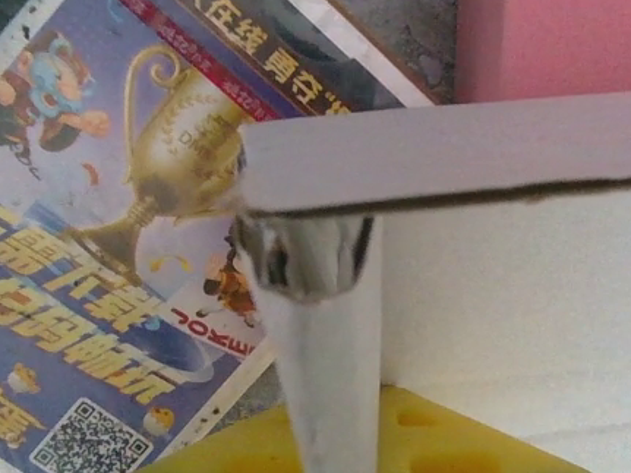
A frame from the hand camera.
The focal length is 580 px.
A straight line from the printed flyer at <62, 236> to pixel <255, 432> would be 40 millimeters long.
In camera coordinates, the printed flyer at <62, 236> has a depth of 86 millimeters.
From where the picture was taken, pixel <255, 432> is about 77 millimeters away.
Pixel <129, 359> lies at roughly 91 millimeters from the camera.
Taking pixel <502, 466> as the reference, pixel <155, 385> is farther away by 26 millimeters.
Pixel <486, 278> and pixel <8, 66> are 72 millimeters apart.
